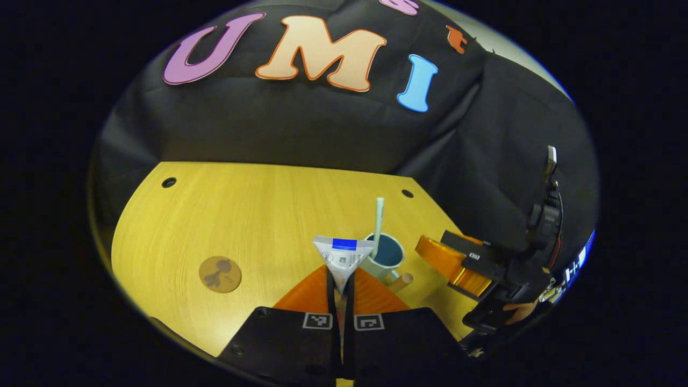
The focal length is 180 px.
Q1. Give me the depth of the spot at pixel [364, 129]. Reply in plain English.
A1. Along the camera's viewing axis, the spot at pixel [364, 129] is 0.595 meters out.

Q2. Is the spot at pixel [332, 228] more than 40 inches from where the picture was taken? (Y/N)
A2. N

